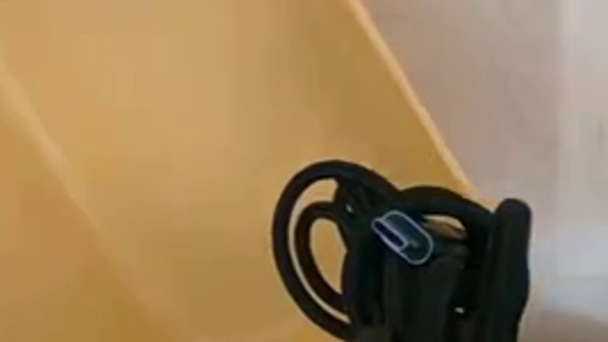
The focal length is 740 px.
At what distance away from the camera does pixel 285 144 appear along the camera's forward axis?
25.8cm

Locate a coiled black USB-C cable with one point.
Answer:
(347, 249)

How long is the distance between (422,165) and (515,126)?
35 mm

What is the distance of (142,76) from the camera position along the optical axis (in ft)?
0.853

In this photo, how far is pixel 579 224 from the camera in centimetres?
25.5

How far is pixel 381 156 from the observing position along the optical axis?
9.97 inches

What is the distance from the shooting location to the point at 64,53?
0.857 ft

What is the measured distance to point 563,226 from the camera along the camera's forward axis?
25.6 centimetres

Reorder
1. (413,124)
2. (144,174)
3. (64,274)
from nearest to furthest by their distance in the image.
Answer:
1. (413,124)
2. (64,274)
3. (144,174)

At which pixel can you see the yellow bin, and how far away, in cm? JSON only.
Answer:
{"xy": [62, 112], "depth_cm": 26.4}

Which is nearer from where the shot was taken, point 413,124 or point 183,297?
point 413,124

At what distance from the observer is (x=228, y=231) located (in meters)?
0.266

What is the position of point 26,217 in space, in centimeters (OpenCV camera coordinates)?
(-9.0, 1.6, 24.5)

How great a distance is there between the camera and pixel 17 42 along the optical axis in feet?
0.858

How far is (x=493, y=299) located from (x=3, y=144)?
206mm

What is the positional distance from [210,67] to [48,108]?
59mm

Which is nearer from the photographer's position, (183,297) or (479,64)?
(479,64)

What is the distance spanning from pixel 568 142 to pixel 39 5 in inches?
7.28

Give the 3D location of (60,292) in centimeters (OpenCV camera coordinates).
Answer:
(-7.8, 3.9, 23.9)
